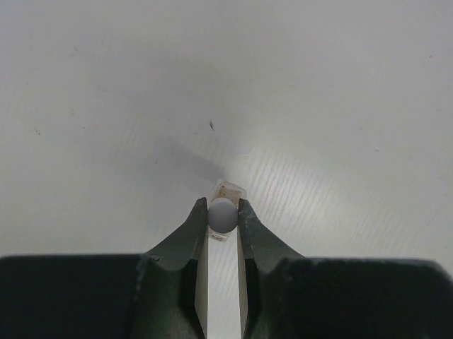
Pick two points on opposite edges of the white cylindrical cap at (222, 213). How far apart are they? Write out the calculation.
True size ~ 1.7 cm
Opposite edges: (222, 198), (222, 233)
Size in pixels = 233 - 198 = 35 px
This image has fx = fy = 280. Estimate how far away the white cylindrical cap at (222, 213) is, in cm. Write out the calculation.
Distance from the camera = focal length * true size / size in pixels = 280 * 1.7 / 35 = 13.6 cm
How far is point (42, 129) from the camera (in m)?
0.202
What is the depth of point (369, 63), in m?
0.210
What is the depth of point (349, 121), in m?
0.214
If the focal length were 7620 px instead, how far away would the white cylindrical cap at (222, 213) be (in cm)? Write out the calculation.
Distance from the camera = focal length * true size / size in pixels = 7620 * 1.7 / 35 = 370.1 cm
